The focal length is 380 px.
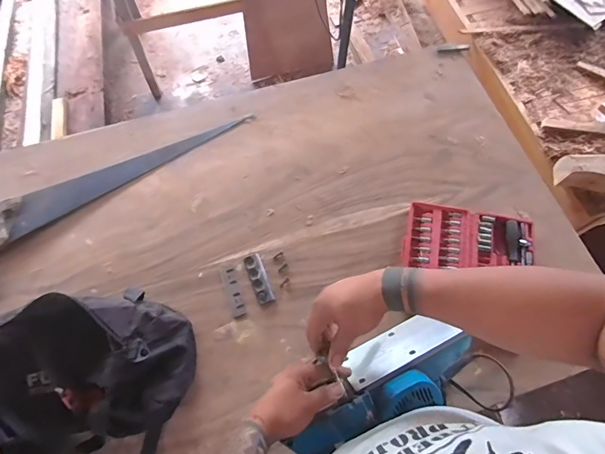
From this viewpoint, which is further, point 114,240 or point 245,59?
point 245,59

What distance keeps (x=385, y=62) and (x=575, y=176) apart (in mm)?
703

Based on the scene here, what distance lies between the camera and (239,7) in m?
1.739

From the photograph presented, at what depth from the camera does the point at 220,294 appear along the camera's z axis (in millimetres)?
774

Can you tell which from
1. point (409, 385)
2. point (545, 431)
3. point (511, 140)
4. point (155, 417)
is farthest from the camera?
point (511, 140)

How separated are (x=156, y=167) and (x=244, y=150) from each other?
213 mm

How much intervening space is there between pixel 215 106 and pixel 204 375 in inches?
24.45

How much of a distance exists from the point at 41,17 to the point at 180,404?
242.9 centimetres

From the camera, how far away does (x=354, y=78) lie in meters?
0.978

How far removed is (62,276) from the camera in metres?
0.777

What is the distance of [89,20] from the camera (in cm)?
188.7

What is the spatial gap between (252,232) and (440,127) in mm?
520

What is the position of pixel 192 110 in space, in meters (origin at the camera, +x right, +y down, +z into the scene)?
(-0.265, -0.282, 0.919)

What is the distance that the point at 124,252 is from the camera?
0.814 metres

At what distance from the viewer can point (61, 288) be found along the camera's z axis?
30.11 inches

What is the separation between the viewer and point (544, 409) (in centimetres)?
138.3

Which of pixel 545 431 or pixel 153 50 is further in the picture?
pixel 153 50

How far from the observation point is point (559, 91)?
4.664 feet

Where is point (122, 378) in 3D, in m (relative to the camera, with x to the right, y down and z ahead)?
(-0.305, 0.258, 0.649)

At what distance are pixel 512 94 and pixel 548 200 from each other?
0.747 meters

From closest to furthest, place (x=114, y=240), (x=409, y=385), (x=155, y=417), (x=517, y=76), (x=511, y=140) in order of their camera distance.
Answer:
(x=409, y=385) < (x=155, y=417) < (x=114, y=240) < (x=511, y=140) < (x=517, y=76)

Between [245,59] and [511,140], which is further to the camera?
[245,59]

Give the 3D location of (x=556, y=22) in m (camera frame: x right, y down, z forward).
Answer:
(1.013, -0.814, 1.523)
